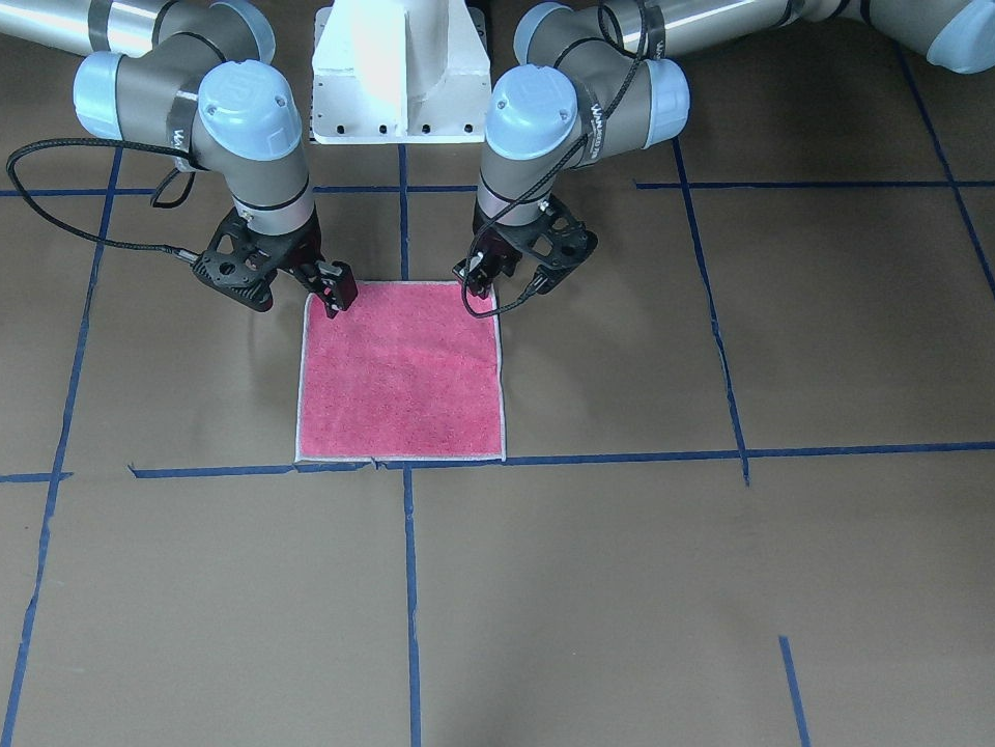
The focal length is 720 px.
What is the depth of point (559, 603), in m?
0.779
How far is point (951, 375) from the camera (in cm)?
91.4
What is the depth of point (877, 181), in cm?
103.6
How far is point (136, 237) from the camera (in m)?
0.948
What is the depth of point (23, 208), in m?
0.955
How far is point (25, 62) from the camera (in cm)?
106.2
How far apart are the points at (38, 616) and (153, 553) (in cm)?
12.6
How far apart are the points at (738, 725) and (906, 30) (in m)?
0.743
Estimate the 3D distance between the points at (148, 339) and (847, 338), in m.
0.882
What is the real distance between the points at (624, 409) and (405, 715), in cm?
42.3
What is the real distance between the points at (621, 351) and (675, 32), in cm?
36.3
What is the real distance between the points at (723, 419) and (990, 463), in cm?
32.1
